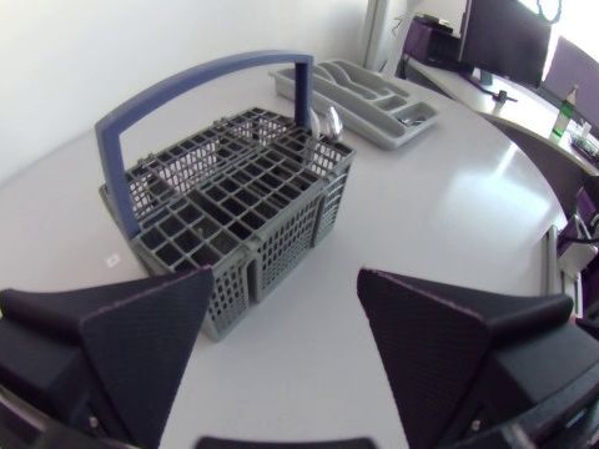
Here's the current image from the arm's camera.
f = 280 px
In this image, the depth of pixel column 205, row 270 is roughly 0.095 m.
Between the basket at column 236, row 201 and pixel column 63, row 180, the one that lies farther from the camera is pixel column 63, row 180.
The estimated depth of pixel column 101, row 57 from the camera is 0.415 m.
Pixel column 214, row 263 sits 0.187 m from the camera.
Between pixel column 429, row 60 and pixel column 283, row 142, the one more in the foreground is pixel column 283, row 142.
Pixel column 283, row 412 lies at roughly 0.216 m from the camera.
